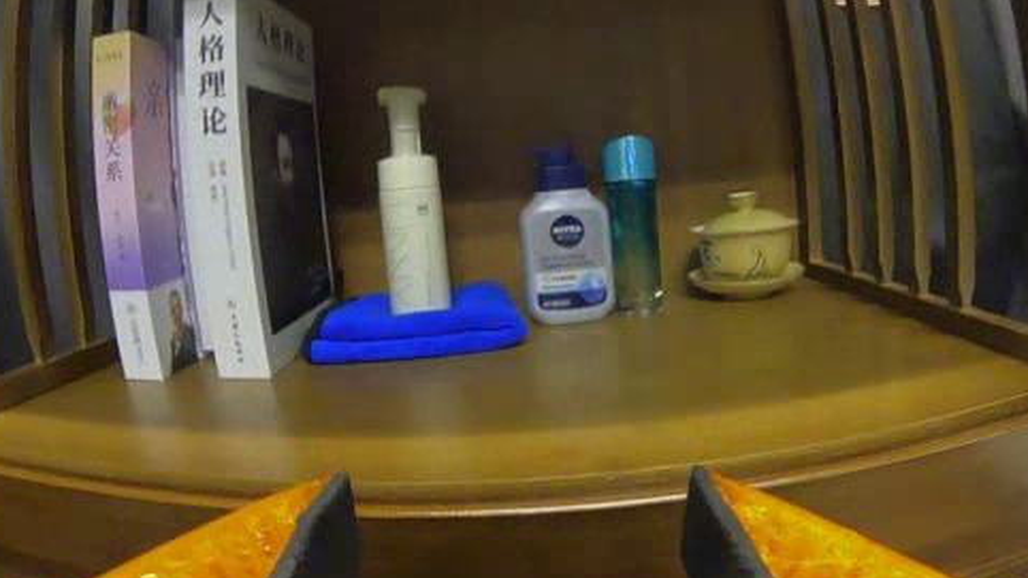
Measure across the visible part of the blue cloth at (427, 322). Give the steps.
Actual span ≈ 12.8 cm
Opposite edges: (316, 336), (519, 312)
Span in pixels = √((519 − 316)² + (336 − 312)²) = 204 px
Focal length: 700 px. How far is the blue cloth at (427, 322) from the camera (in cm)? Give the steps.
Depth = focal length × actual span / span in pixels = 700 × 12.8 / 204 = 43.9 cm
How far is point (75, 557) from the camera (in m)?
0.233
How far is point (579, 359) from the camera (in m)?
0.388
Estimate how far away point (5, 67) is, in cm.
32.7
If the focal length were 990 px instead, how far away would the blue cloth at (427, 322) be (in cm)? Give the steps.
Depth = focal length × actual span / span in pixels = 990 × 12.8 / 204 = 62.1 cm
